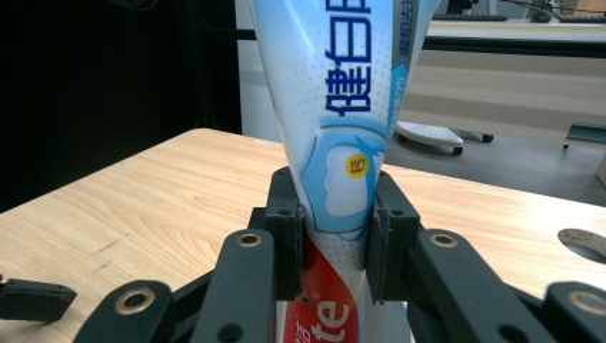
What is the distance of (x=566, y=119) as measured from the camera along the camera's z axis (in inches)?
45.22

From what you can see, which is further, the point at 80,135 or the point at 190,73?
the point at 190,73

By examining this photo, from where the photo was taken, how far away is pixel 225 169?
0.421 meters

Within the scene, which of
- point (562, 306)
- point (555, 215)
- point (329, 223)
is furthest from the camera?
point (555, 215)

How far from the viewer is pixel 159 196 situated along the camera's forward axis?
0.360 metres

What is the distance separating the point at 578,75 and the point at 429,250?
4.693 ft

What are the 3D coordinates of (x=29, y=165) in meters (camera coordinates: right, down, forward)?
(-0.981, -0.022, 1.108)

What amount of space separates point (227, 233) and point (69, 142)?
1.206 meters

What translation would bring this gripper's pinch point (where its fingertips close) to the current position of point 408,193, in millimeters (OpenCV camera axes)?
(115, 20, 253)

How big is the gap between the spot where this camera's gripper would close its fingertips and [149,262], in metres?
0.223

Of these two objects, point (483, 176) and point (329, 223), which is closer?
point (329, 223)

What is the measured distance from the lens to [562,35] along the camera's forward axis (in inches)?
35.70

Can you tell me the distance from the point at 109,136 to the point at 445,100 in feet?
4.649

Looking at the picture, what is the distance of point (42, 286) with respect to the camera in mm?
208

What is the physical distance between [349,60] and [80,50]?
1.370 metres

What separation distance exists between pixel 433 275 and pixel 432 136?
1934 millimetres

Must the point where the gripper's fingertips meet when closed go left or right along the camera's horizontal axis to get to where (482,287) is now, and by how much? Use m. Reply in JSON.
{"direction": "right", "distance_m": 0.024}

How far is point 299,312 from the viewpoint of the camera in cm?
9.1

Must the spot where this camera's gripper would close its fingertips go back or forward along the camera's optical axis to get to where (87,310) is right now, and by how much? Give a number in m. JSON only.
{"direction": "forward", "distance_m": 0.116}

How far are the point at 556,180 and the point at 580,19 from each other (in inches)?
29.70

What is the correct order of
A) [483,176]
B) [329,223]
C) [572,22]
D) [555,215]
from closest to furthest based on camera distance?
[329,223] < [555,215] < [572,22] < [483,176]

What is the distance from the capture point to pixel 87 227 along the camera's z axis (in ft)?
1.015

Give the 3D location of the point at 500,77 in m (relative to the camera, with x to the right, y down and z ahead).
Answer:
(0.767, -0.361, 1.192)

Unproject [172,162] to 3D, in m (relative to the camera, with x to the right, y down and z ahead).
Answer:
(-0.185, -0.013, 0.440)

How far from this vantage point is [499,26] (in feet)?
3.506

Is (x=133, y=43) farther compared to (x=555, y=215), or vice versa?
(x=133, y=43)

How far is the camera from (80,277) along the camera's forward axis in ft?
0.832
